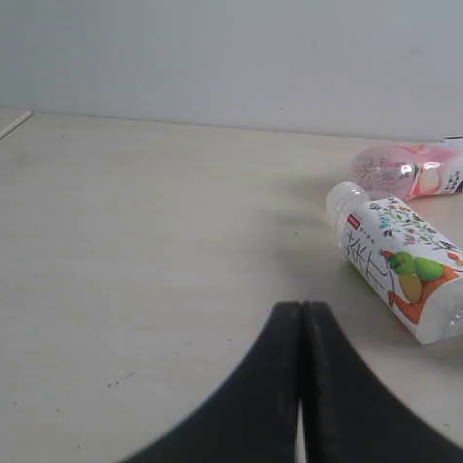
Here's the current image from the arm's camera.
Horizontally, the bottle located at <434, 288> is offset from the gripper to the right.
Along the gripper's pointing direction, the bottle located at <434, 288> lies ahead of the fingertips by 0.19 meters.
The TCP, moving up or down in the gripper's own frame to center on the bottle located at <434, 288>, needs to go 0.09 meters down.
